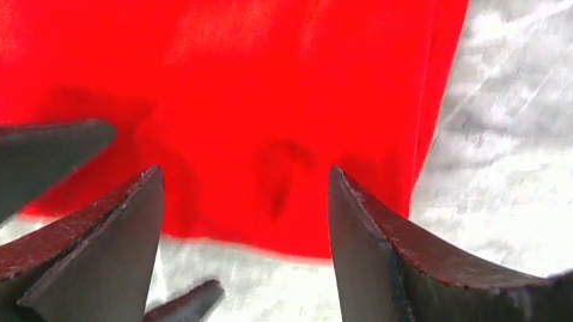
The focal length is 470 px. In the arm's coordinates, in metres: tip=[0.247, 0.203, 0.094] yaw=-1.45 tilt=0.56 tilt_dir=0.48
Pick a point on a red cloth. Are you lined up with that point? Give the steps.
Red cloth: pixel (249, 1)
Going straight down, the gripper lands at: (281, 114)
Error right in the image: about -0.016 m
Error up in the image: about 0.047 m
Image right, in the arm's axes = (cos(yaw), sin(yaw)) = (cos(-1.45), sin(-1.45)) = (0.121, -0.993)
Image up, in the arm's axes = (-sin(yaw), cos(yaw)) = (0.993, 0.121)
Move = error right * image right + error up * image up = -0.016 * (0.121, -0.993) + 0.047 * (0.993, 0.121) = (0.045, 0.022) m
Target = tip + move = (0.247, 0.203) + (0.045, 0.022) = (0.292, 0.225) m
Distance to move = sqrt(0.045^2 + 0.022^2) = 0.050 m
Lined up (within 0.02 m)? 0.050 >= 0.02, so no
